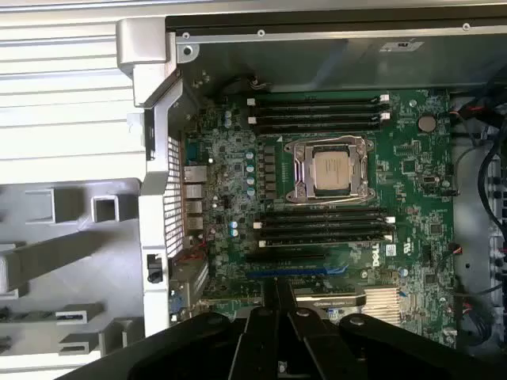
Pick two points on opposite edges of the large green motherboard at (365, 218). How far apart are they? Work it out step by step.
Real size ≈ 28.6 cm
Edges: (203, 220), (453, 217)
Size in the image = √((453 − 203)² + (220 − 217)²) = 250 px
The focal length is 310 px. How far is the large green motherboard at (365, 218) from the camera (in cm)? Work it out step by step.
Distance from the camera = focal length × real size ÷ size in the image = 310 × 28.6 ÷ 250 = 35.5 cm
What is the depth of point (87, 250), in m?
0.363
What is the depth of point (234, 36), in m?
0.207
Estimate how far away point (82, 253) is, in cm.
35.4
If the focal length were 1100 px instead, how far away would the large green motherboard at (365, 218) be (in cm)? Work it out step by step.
Distance from the camera = focal length × real size ÷ size in the image = 1100 × 28.6 ÷ 250 = 125.8 cm
